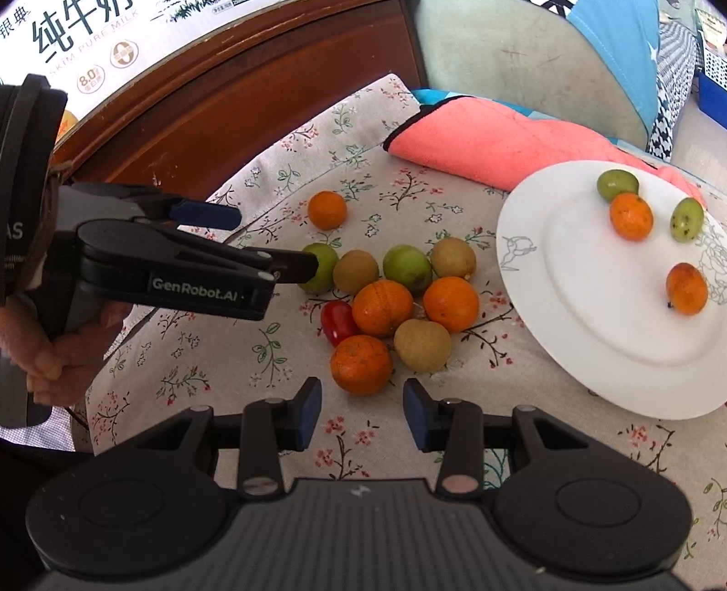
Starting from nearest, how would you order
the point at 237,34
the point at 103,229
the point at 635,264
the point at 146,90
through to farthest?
1. the point at 103,229
2. the point at 635,264
3. the point at 146,90
4. the point at 237,34

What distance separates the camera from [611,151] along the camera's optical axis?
22.0 cm

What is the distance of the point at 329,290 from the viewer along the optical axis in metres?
0.228

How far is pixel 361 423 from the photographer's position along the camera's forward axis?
0.554 feet

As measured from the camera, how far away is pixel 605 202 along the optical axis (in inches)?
7.91

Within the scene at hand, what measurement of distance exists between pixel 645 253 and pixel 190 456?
10.29 inches

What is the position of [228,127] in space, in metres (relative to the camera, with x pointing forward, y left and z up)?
(0.294, 0.135, 0.170)

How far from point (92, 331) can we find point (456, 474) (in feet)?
0.581

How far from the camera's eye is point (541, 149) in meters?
0.234

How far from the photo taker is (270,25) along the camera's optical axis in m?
0.244

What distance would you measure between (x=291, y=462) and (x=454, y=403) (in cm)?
11.3

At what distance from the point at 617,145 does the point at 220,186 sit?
42.2 cm

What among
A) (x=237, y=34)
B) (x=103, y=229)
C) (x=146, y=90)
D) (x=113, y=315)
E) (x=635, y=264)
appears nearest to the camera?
(x=103, y=229)

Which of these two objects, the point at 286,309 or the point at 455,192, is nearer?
the point at 286,309

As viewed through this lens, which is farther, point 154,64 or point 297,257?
point 154,64

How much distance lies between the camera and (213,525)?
4.2 centimetres

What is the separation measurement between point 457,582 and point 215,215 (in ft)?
0.773

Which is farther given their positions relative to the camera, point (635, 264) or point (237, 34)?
point (237, 34)

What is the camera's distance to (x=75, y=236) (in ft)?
0.310

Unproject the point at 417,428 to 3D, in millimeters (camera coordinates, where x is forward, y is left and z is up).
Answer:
(101, -17, -42)

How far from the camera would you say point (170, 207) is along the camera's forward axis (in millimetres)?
191

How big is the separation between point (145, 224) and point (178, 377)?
135 millimetres

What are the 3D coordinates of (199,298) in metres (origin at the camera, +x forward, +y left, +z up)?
(0.121, 0.064, -0.001)
